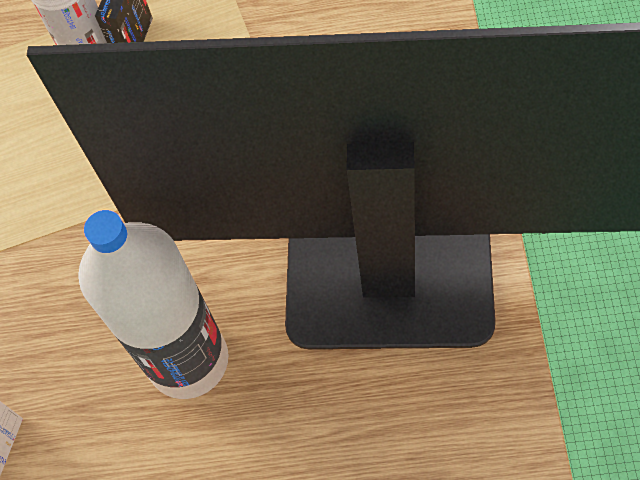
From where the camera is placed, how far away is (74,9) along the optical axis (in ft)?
3.636

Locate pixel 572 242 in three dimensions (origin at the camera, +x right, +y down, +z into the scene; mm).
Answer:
(472, 5, 1828)

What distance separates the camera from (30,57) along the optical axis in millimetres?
710

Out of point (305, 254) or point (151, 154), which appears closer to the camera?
point (151, 154)

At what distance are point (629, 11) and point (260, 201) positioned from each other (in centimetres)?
141.4

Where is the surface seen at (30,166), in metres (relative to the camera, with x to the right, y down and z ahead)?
(-0.342, -0.087, 1.156)

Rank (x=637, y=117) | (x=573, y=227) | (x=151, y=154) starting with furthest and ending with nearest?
(x=573, y=227) → (x=151, y=154) → (x=637, y=117)

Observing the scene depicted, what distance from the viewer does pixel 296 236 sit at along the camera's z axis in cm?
96.7

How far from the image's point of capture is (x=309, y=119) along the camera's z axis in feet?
2.548

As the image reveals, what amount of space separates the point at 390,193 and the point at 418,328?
233 millimetres

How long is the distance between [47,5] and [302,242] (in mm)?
390

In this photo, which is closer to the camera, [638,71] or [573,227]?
[638,71]

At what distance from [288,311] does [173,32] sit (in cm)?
41.3

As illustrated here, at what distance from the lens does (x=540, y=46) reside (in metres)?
0.686

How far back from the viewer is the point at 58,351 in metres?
1.052

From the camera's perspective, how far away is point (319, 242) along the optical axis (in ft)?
3.510

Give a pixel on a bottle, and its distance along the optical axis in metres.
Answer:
(152, 305), 0.807 metres

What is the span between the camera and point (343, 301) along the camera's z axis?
1037 millimetres

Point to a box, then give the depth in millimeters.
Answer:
[124, 20], 1154 millimeters
